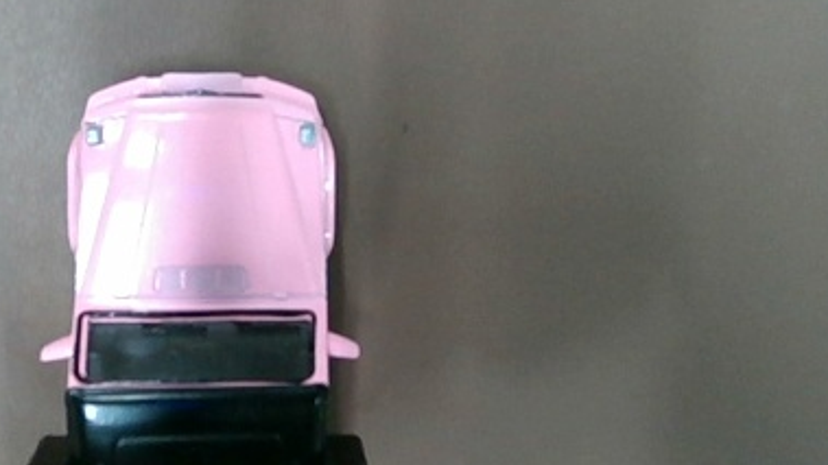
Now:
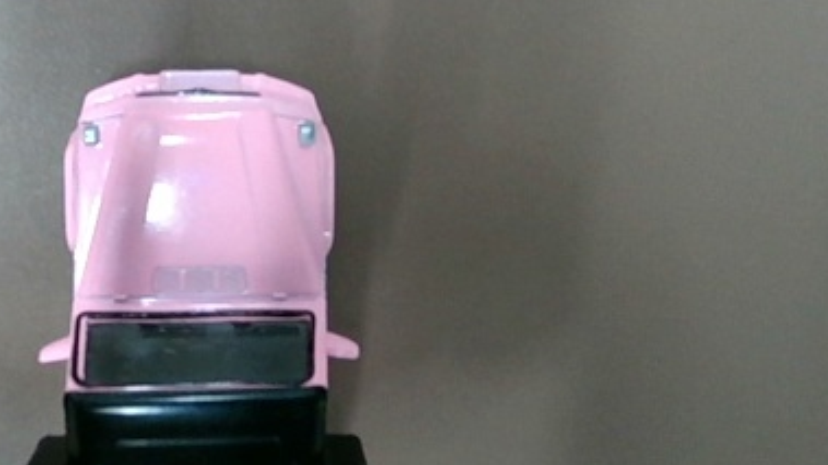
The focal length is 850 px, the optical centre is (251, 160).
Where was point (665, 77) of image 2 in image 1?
[467, 302]
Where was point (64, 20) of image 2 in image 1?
out of view
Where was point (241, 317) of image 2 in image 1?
moved
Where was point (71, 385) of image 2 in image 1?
moved
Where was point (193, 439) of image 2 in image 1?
moved
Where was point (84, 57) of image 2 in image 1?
out of view
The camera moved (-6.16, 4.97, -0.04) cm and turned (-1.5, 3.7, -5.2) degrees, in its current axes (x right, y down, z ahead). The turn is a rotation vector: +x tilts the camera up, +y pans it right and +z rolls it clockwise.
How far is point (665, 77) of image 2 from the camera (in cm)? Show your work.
Same point in image 1: (467, 302)
Lens distortion: small
With the camera's turn undone = (467, 302) rotated by (1.5, -3.7, 5.2) degrees = (396, 294)
Parallax in x = 396 − 665 = -269 px
Pixels from centre = 396 − 251 = 145 px
Depth = (focal length × move right − pixels from centre × move ahead) ÷ parallax = (850 × (-6.16) − 145 × (-0.04)) ÷ (-269) = (-5236 − (-5.8)) ÷ (-269) = -5230.2 ÷ (-269) = 19.4 cm
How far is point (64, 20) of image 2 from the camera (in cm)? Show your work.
Same point in image 1: out of view, so can't triangulate
Depth ≈ 17.7 cm
